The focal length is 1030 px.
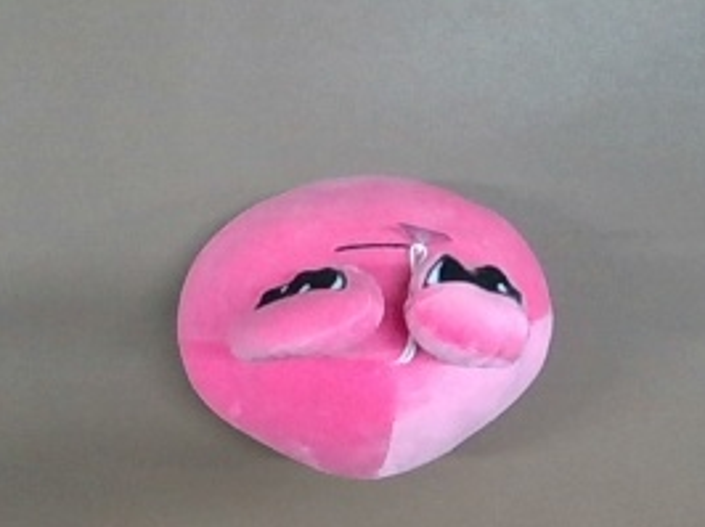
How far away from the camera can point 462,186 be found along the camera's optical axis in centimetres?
58.7

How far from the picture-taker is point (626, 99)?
57.6 cm

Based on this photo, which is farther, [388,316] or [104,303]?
[104,303]

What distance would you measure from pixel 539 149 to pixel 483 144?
32 mm

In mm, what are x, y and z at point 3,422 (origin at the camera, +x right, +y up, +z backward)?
(-208, -96, -615)

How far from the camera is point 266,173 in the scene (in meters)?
0.590

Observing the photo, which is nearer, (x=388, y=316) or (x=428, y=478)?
(x=388, y=316)

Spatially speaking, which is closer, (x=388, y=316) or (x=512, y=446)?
(x=388, y=316)

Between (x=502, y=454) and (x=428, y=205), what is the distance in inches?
6.94

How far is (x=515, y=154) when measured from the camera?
1.912 ft

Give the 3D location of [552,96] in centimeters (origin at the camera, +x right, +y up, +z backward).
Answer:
(11.2, 9.3, -57.8)

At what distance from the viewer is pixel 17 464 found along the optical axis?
24.32 inches

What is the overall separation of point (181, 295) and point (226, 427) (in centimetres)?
8.3

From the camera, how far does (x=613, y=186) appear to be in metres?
0.582

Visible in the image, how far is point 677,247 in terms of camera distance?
58.5 centimetres

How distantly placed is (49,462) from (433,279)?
1.026 ft

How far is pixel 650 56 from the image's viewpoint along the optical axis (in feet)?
1.879

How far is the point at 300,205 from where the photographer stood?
20.64 inches

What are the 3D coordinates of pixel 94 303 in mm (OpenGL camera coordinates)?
(-150, -24, -603)

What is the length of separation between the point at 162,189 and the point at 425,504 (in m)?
0.242

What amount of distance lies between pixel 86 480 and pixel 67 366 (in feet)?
0.233
